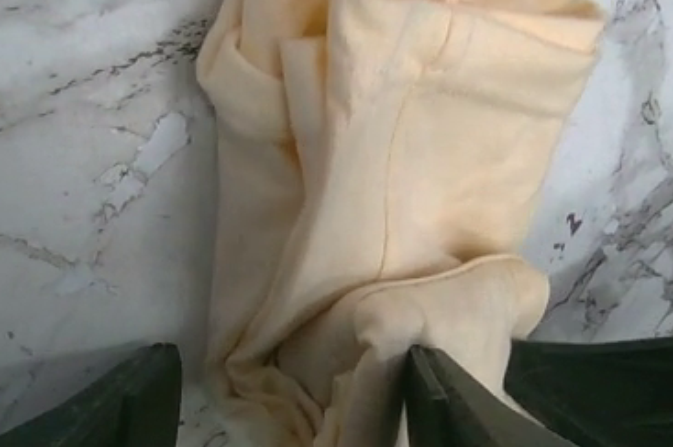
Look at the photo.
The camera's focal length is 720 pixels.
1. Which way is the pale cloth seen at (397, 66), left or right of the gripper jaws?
The pale cloth seen at (397, 66)? right.
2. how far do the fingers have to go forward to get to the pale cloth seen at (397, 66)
3 cm ahead.
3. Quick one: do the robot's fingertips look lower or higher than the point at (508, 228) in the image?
The robot's fingertips are lower in the image.
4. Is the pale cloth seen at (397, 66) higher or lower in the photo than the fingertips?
In the photo, the pale cloth seen at (397, 66) appears higher than the fingertips.
